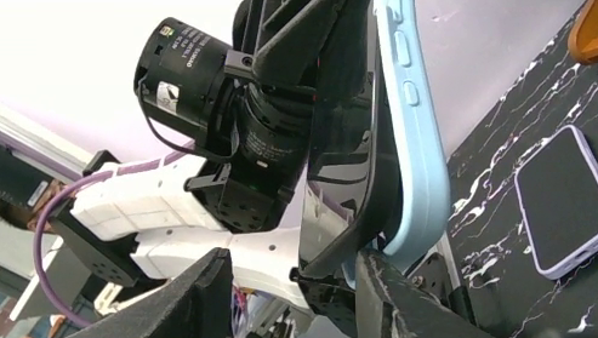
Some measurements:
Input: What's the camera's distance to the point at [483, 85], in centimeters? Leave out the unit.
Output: 69.2
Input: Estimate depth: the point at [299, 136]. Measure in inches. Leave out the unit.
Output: 12.4
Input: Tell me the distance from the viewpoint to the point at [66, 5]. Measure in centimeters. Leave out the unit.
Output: 69.5
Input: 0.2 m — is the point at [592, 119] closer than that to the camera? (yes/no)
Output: No.
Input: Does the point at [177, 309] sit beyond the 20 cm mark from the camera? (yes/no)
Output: No.
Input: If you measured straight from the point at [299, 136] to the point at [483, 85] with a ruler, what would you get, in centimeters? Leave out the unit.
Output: 45.7
